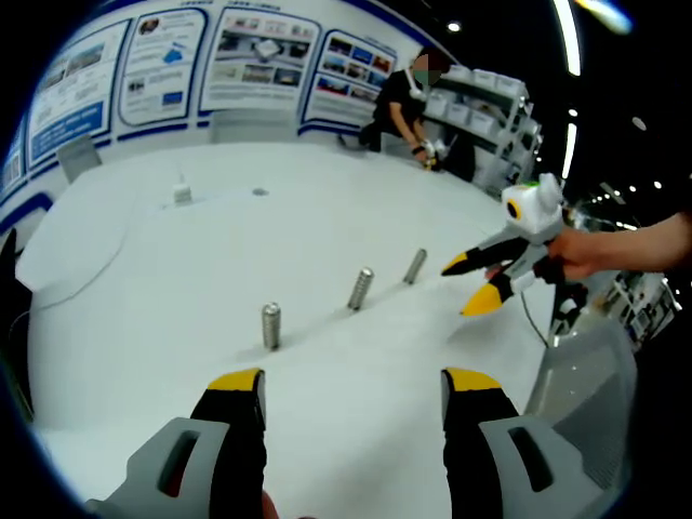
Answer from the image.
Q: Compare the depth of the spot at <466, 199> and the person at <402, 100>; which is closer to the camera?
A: the spot at <466, 199>
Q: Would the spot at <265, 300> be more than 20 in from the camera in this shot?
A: no
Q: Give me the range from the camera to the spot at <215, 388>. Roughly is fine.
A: 7 cm
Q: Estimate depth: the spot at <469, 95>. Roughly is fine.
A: 200 cm
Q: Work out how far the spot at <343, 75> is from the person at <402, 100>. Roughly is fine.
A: 116 cm
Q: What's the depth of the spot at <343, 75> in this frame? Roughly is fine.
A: 177 cm
